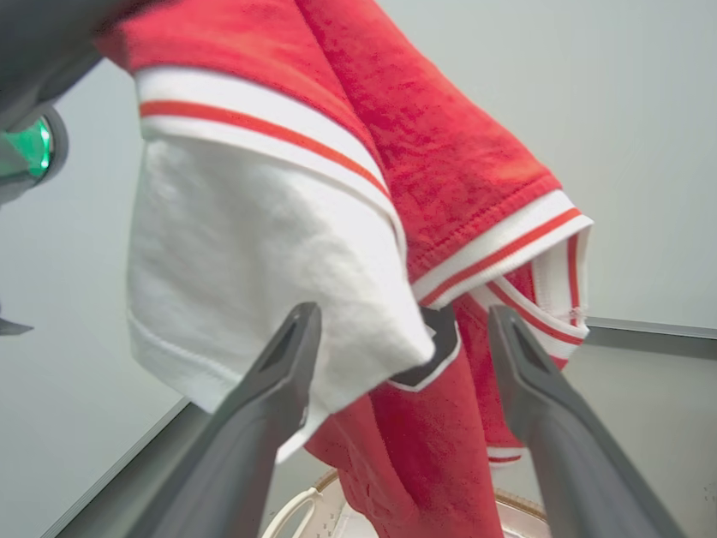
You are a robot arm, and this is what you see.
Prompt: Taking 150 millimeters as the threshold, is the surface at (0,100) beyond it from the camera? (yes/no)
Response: no

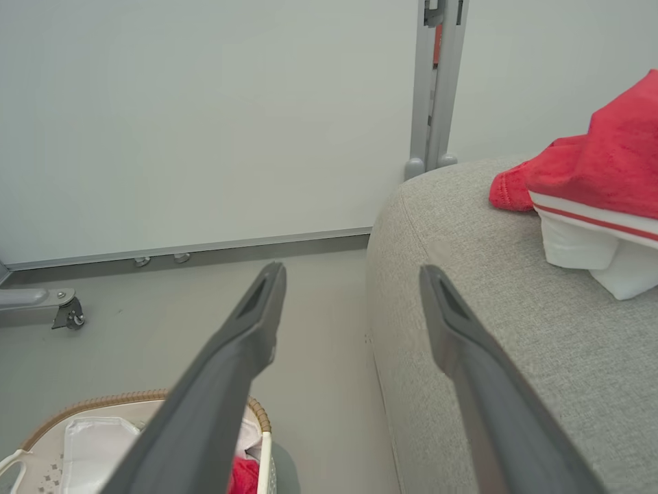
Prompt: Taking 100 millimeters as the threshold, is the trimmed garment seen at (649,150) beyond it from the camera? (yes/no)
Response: yes

